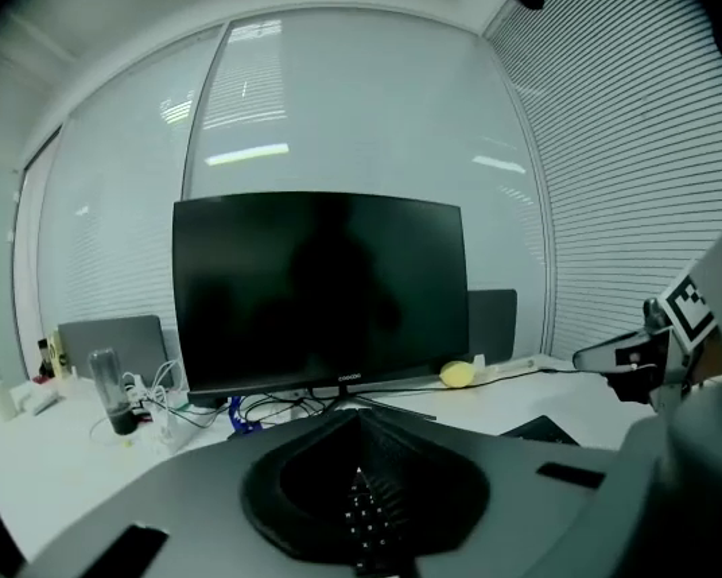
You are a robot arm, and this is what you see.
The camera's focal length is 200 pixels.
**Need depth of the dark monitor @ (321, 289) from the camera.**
Approximately 35.8 cm.

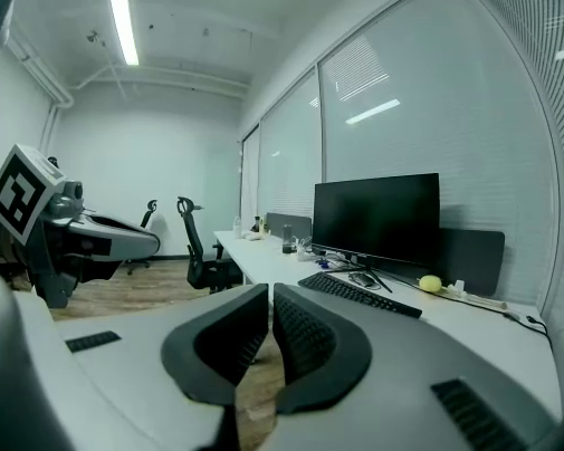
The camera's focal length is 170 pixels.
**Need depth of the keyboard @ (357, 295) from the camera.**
Approximately 54.5 cm.

